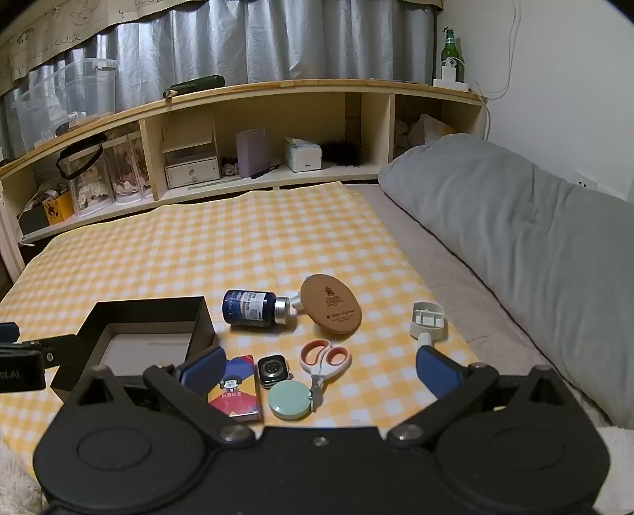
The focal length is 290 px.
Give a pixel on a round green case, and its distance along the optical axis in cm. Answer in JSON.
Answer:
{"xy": [288, 399], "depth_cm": 30.7}

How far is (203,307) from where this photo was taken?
1.198 ft

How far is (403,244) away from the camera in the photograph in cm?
59.1

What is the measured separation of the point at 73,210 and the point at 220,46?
0.776m

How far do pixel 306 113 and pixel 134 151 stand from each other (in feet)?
1.915

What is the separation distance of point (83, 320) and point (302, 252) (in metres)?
0.453

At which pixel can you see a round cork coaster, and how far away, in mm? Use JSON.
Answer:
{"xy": [331, 305], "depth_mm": 411}

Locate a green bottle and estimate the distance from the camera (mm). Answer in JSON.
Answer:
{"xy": [450, 52], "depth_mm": 744}

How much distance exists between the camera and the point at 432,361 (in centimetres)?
10.8

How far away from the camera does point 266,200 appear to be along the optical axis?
0.731 meters

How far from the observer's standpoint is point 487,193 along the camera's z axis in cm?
51.8

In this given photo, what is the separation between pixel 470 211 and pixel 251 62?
0.877 m

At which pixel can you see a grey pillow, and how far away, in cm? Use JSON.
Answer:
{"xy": [515, 222], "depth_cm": 45.2}

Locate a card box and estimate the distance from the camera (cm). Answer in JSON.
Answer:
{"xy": [238, 390], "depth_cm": 31.2}

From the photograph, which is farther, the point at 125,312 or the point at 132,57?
the point at 132,57

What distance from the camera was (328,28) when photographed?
801mm

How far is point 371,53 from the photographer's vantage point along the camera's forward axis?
0.865 m

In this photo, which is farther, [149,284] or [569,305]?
[149,284]

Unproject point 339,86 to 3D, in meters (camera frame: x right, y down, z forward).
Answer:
(0.042, -0.497, 0.664)

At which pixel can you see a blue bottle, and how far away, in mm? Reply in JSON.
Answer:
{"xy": [254, 308], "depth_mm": 395}

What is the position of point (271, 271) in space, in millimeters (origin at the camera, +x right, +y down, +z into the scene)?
(-92, -5, 521)

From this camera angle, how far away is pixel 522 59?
1.728ft

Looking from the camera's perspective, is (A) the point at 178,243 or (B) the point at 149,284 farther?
(A) the point at 178,243
